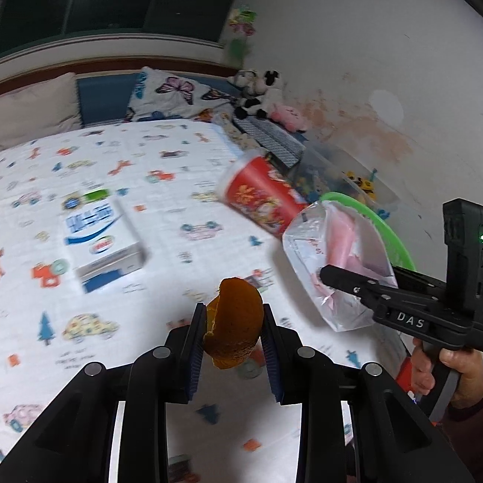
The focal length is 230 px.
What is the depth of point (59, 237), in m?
0.211
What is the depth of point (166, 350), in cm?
7.6
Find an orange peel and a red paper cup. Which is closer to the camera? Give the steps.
Orange peel: pixel (235, 330), depth ≈ 9.8 cm
Red paper cup: pixel (261, 196), depth ≈ 27.1 cm
Comparison: 9.8 < 27.1
Closer to the camera: orange peel
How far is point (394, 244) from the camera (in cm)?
43.8
